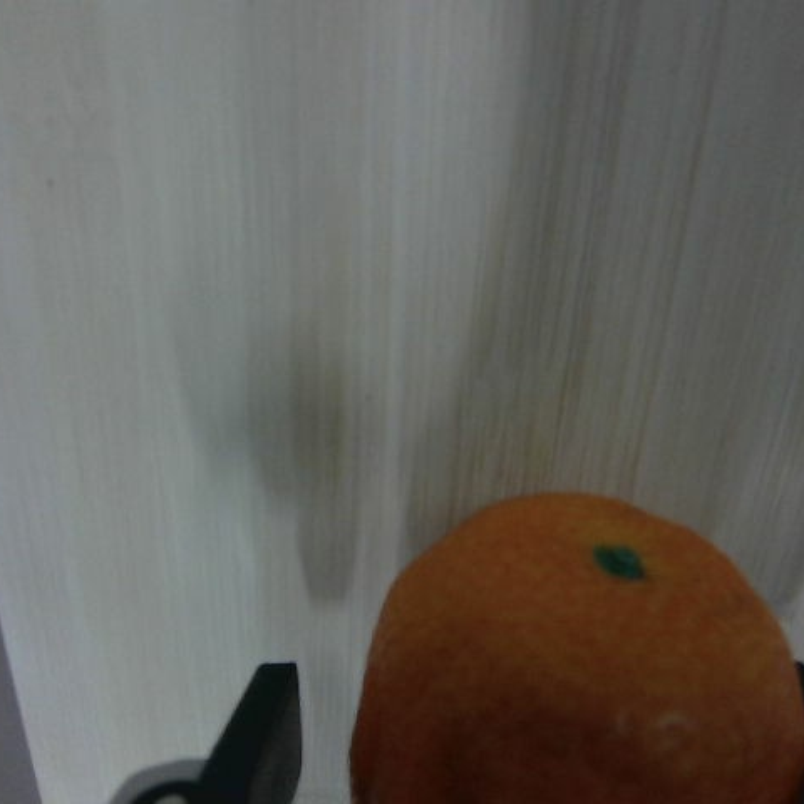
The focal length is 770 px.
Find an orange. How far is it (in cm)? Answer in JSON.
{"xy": [572, 652], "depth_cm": 10.1}
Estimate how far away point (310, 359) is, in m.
0.134
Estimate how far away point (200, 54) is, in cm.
11.3
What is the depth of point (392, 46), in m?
0.114
